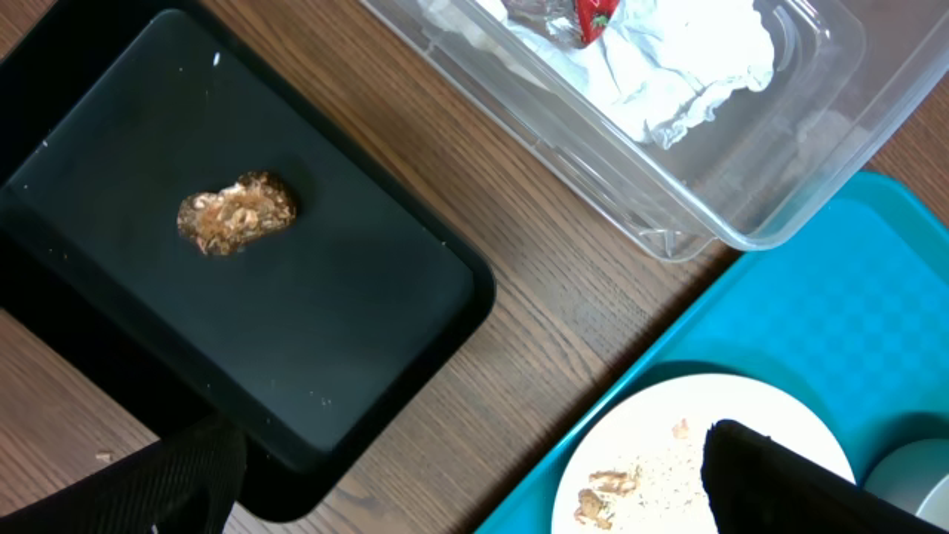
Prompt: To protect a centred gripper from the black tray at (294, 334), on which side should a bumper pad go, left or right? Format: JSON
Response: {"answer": "left"}

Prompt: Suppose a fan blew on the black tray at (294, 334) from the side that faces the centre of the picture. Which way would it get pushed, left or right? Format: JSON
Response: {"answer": "left"}

